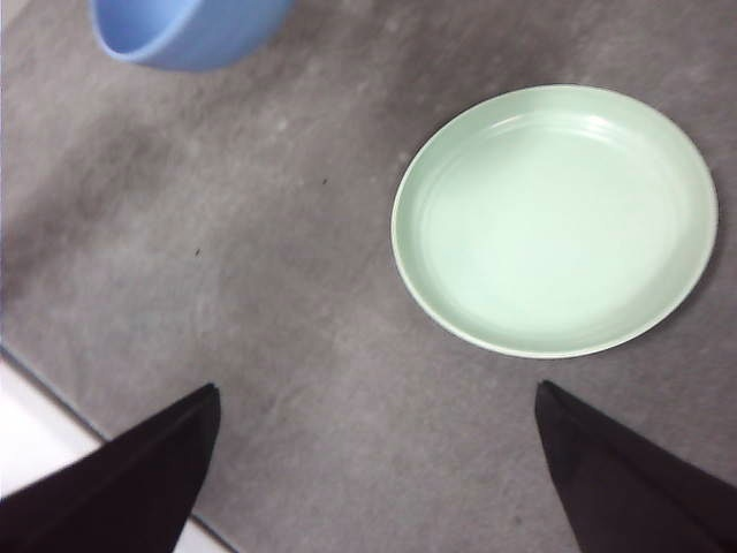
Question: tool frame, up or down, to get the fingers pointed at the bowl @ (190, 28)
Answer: To aim directly at the bowl @ (190, 28), the end effector must shift, in its own frame, up.

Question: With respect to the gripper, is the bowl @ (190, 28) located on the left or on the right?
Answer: The answer is left.

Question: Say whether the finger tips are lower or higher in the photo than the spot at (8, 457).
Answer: In the photo, the finger tips appear higher than the spot at (8, 457).

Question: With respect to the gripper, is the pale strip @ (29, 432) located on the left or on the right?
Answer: The answer is left.

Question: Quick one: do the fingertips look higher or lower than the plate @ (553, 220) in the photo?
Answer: In the photo, the fingertips appear lower than the plate @ (553, 220).

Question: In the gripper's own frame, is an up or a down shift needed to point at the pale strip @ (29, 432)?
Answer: You'd move down.

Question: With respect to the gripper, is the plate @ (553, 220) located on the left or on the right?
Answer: The answer is right.

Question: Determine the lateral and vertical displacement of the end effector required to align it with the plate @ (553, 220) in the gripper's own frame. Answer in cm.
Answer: Go 12.0 cm to the right and 2.2 cm down.

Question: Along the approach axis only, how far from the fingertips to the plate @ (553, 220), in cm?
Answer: Something like 24.2 cm.

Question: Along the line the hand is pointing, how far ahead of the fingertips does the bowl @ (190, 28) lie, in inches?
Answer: About 7.0 in, forward only.

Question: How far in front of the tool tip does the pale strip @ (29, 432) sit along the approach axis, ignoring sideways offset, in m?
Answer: Estimated 0.233 m.

